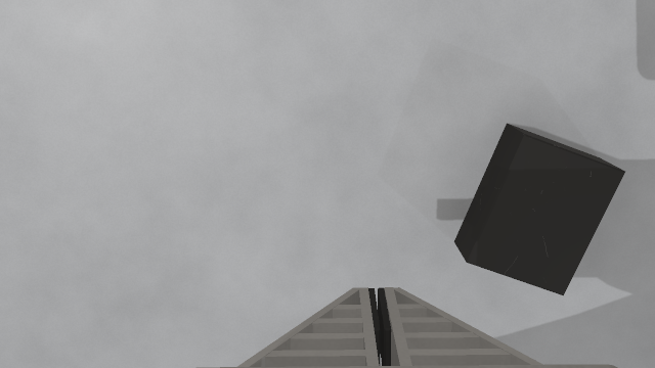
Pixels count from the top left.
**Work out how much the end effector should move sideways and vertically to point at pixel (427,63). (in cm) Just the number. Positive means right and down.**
(3.8, -4.4)

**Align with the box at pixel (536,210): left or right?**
right

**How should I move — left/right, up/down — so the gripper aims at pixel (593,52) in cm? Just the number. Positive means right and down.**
(12.4, -5.0)

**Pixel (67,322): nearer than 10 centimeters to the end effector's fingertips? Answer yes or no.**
No.

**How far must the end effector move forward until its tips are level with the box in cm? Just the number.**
15.9

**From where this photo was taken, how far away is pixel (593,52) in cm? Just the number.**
33.7

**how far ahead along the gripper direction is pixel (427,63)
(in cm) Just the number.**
19.0

